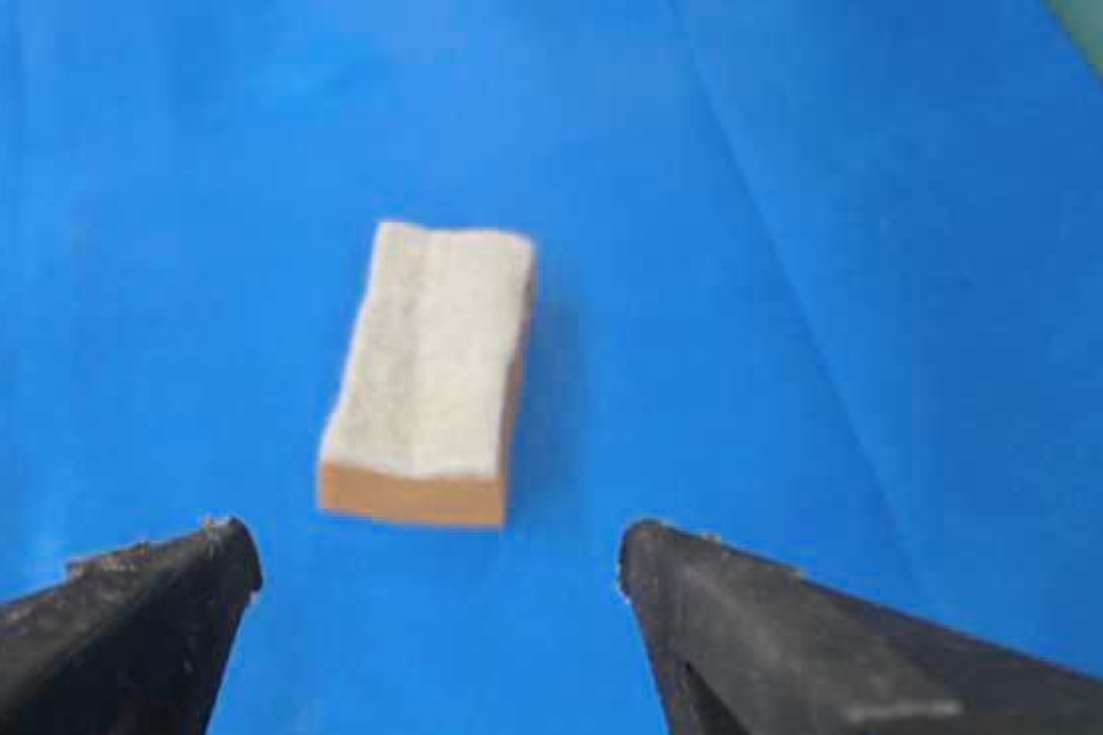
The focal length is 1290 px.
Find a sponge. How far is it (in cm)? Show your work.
Location: (432, 376)
Opposite edges: (346, 364), (517, 386)
Span in pixels = sqrt((517 - 346)^2 + (386 - 364)^2) = 172 px
Real span ≈ 5.5 cm
Depth = focal length * real span / span in pixels = 1290 * 5.5 / 172 = 41.2 cm
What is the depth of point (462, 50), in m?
0.562
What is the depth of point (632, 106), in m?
0.535
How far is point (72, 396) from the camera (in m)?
0.450
